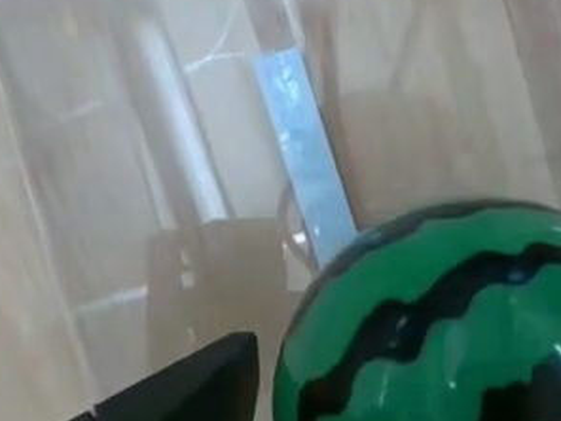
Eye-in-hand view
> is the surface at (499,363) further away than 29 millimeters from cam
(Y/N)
Y
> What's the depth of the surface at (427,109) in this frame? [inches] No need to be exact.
It's roughly 5 inches from the lens.
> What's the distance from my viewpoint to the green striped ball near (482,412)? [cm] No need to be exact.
6 centimeters from the camera.
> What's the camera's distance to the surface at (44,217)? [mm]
Close to 130 millimeters.
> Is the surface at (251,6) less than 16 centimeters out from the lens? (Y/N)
Y
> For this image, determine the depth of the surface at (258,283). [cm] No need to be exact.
12 centimeters from the camera.
